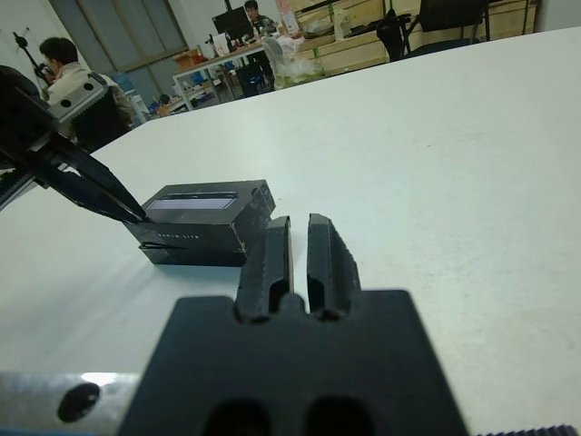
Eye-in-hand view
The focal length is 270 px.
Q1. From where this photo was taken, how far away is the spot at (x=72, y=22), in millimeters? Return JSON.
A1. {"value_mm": 3067}

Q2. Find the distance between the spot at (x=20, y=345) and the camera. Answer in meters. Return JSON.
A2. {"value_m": 0.203}

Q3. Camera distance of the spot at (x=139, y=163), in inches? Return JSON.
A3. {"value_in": 20.0}

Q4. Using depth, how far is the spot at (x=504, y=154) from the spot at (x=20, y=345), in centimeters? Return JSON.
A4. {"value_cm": 41.6}

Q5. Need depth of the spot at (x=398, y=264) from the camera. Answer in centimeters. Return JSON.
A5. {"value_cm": 16.5}

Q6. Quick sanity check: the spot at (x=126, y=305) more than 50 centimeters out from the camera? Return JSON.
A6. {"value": false}

